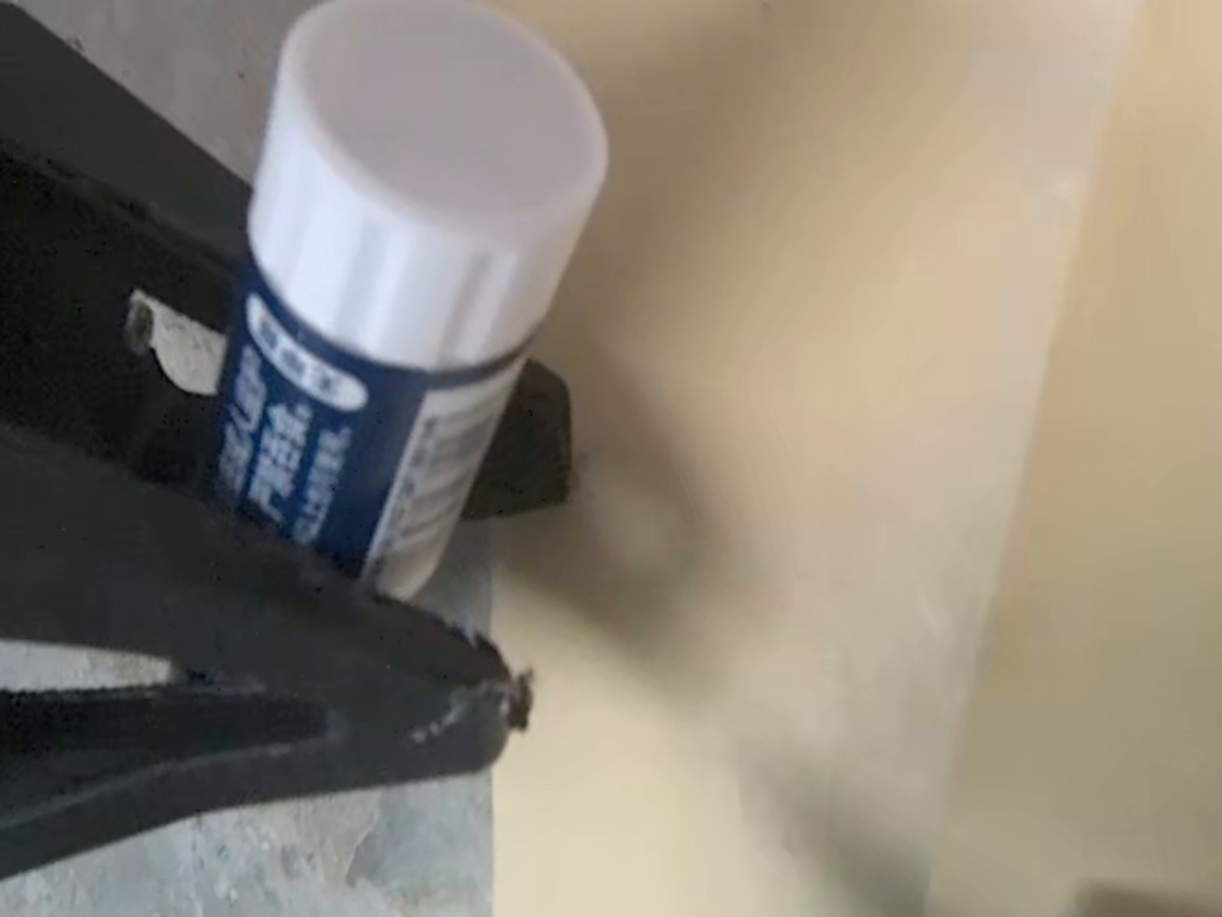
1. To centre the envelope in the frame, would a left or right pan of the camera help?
right
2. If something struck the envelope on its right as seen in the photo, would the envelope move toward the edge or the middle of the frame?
the middle
